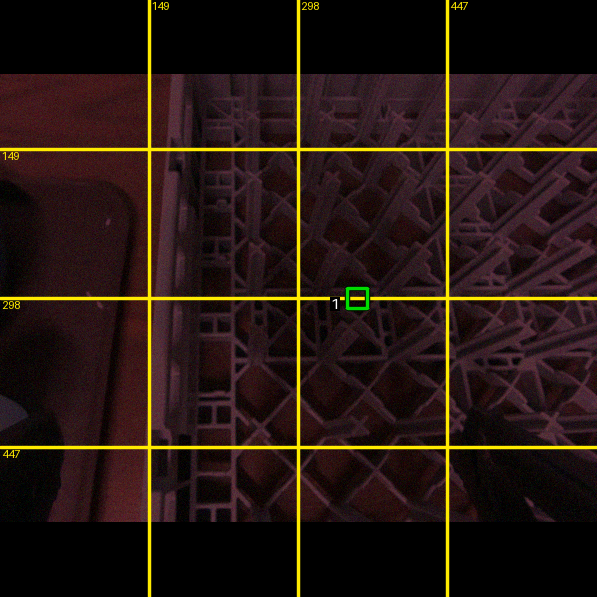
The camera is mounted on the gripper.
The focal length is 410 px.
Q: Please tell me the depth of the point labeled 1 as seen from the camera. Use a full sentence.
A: The range from the camera to the point labeled 1 is 12.7 in.
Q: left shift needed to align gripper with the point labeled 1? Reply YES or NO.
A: NO
